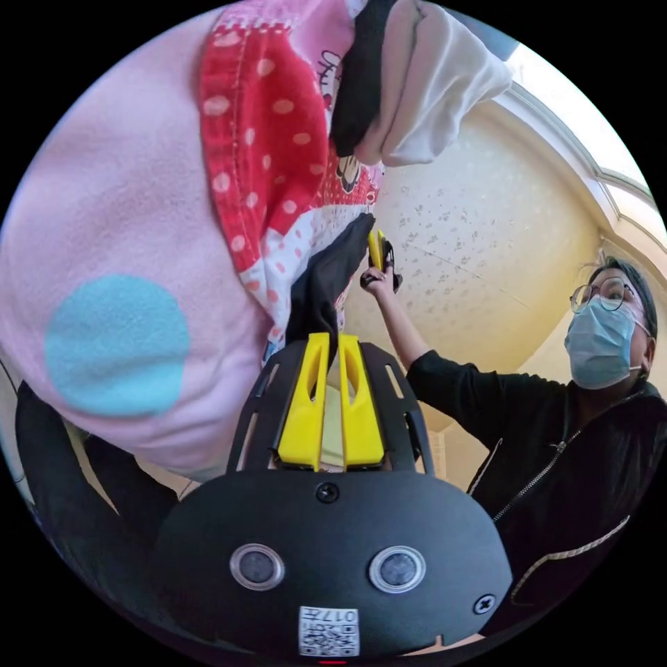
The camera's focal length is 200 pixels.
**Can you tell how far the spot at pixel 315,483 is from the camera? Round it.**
Maybe 5 cm.

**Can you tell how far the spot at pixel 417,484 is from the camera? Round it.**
Maybe 5 cm.

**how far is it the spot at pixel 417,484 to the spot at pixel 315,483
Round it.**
Roughly 3 cm in a straight line.

